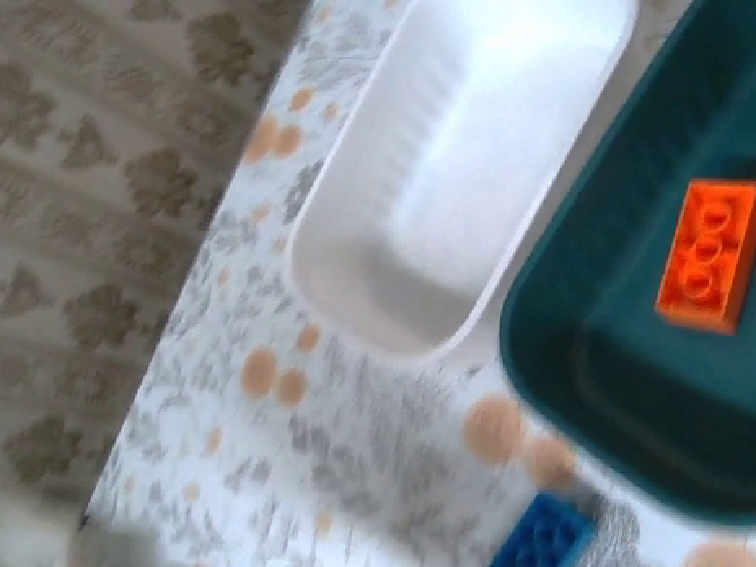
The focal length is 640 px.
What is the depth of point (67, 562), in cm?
21.0
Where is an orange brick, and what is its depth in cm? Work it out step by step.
Pixel: (720, 215)
Opposite edges: (693, 326), (731, 181)
Apparent span = √((731 - 693)² + (326 - 181)²) = 150 px
Actual span ≈ 6.9 cm
Distance = focal length × actual span / apparent span = 640 × 6.9 / 150 = 29.4 cm
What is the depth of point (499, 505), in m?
0.362
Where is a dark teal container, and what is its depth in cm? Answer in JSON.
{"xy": [747, 427], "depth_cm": 29.9}
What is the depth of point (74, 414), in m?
0.625
